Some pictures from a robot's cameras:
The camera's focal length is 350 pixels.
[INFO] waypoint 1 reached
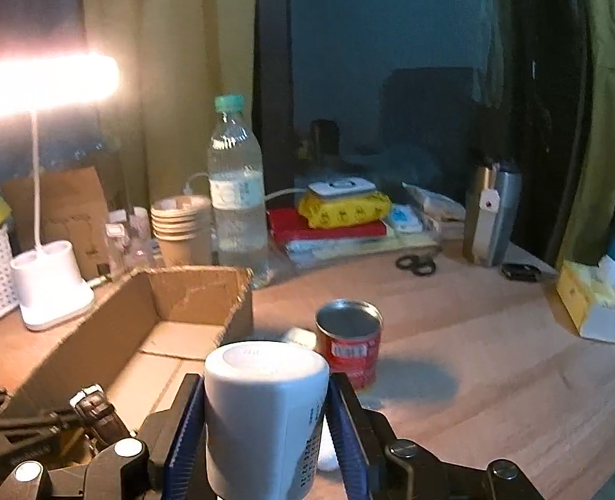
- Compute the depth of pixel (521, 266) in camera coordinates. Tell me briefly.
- 469 mm, roughly.
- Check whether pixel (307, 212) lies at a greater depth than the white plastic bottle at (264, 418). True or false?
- True
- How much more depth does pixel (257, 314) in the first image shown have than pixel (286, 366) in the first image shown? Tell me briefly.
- Roughly 287 mm farther from the camera.
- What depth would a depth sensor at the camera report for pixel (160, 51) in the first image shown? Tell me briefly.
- About 444 mm.
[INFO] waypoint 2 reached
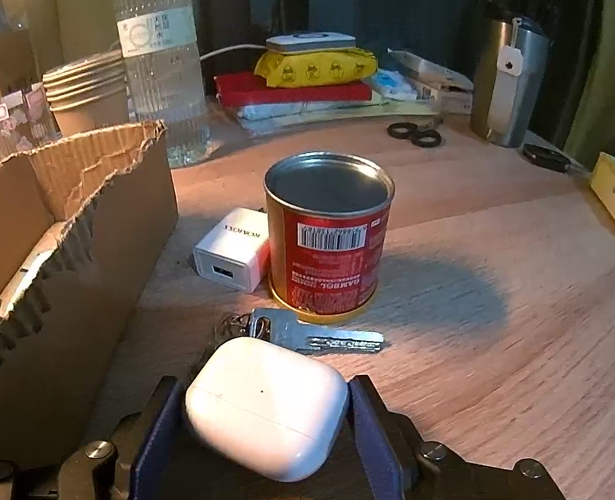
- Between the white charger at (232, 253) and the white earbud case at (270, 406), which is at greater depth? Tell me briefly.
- Looks like the white charger.
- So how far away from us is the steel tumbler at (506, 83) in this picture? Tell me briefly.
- Roughly 306 mm from the viewpoint.
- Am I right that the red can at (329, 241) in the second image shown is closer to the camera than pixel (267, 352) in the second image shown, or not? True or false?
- False
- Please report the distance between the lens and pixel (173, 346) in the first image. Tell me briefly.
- Somewhere near 320 mm.
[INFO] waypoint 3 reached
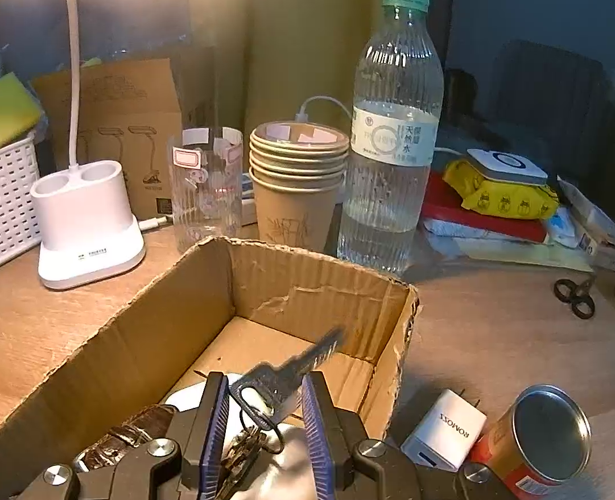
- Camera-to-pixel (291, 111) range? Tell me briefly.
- The camera is 389 mm from pixel (291, 111).
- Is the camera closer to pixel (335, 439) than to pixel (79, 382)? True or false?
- True
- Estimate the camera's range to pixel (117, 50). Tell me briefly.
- Pixel (117, 50) sits about 310 mm away.
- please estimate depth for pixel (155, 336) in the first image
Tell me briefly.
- Roughly 331 mm.
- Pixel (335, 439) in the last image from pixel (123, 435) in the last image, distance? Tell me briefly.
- It's about 82 mm.
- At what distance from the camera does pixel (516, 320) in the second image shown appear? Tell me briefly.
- I'd estimate 167 mm.
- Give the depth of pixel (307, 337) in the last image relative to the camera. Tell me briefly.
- Pixel (307, 337) in the last image sits about 225 mm away.
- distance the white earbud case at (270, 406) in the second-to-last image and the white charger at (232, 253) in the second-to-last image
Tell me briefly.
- About 90 mm, straight-line.
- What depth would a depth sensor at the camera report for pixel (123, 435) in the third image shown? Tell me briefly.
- About 103 mm from the camera.
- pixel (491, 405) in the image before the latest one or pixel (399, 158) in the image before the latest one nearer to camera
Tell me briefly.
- It looks like pixel (491, 405) in the image before the latest one is nearer.
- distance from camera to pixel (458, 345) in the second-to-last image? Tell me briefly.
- 155 mm.
